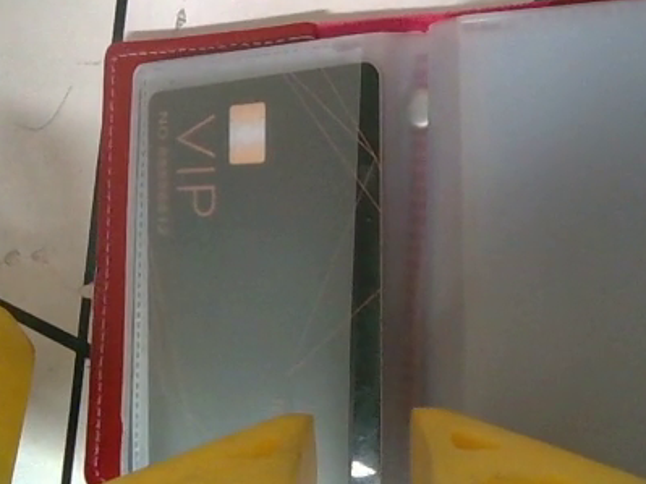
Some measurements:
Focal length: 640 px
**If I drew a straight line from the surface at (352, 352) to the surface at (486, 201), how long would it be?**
3 centimeters

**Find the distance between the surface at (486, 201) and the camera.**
10 centimeters

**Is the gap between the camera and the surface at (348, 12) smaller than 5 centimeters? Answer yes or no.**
no

